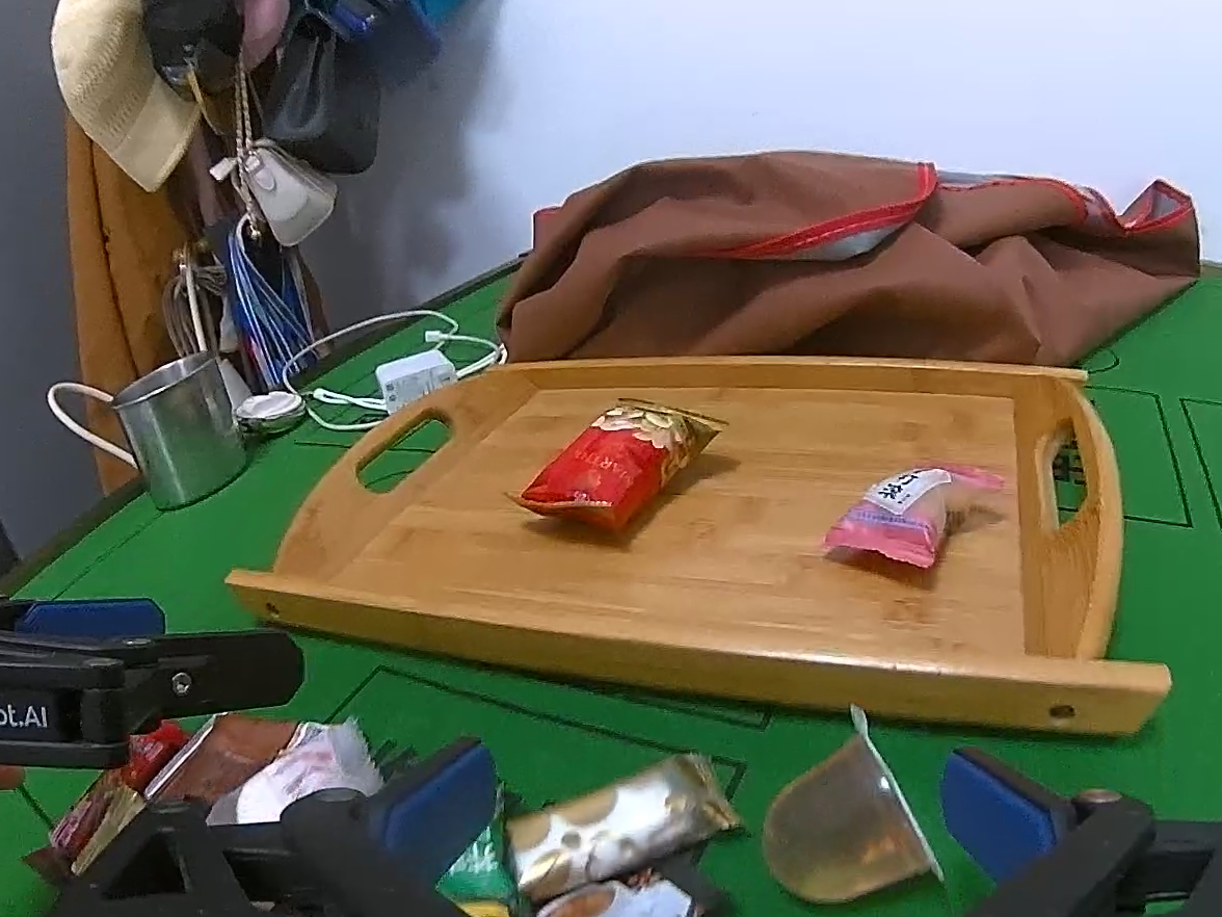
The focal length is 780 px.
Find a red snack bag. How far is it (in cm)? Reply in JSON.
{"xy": [635, 445], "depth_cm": 33.0}
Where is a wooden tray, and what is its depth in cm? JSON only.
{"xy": [721, 596], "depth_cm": 29.1}
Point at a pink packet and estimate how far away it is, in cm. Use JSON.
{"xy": [906, 516], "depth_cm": 27.9}
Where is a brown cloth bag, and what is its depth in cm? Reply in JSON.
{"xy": [768, 253], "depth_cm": 41.9}
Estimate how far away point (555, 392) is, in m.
0.490
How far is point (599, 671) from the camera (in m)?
0.261
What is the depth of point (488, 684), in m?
0.278
